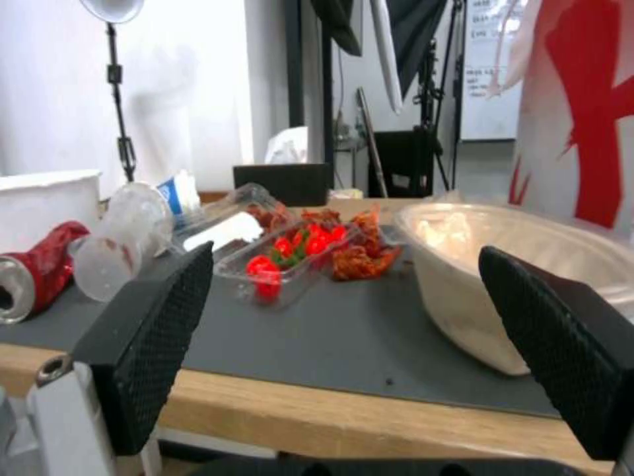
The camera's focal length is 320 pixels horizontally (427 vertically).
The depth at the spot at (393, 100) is 48.8 inches.
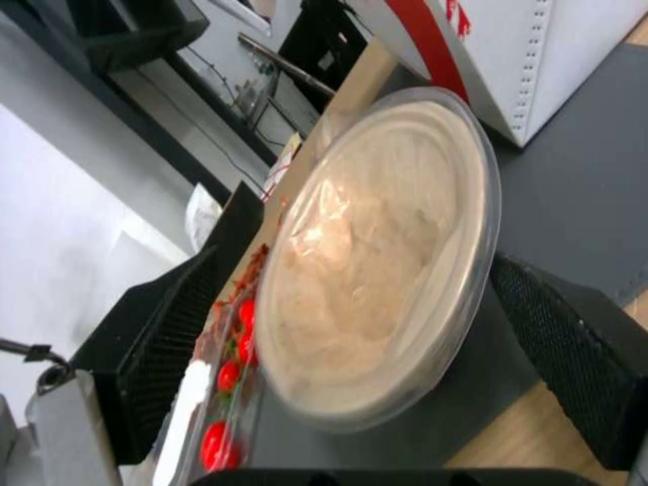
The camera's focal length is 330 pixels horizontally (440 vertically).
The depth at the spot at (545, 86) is 6.9 inches.
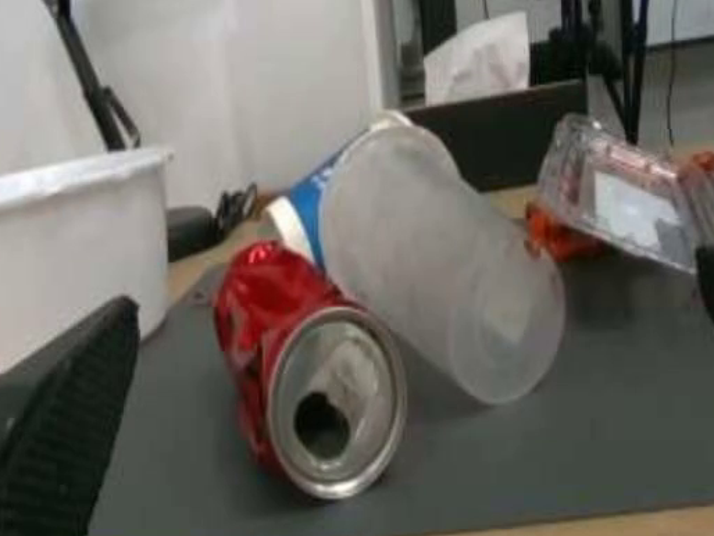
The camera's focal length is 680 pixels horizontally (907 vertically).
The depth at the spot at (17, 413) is 3.5 inches.
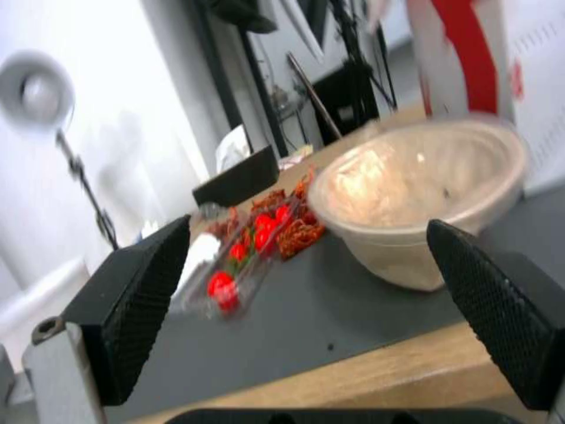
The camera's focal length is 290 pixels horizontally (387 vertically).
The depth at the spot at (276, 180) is 30.8 inches.
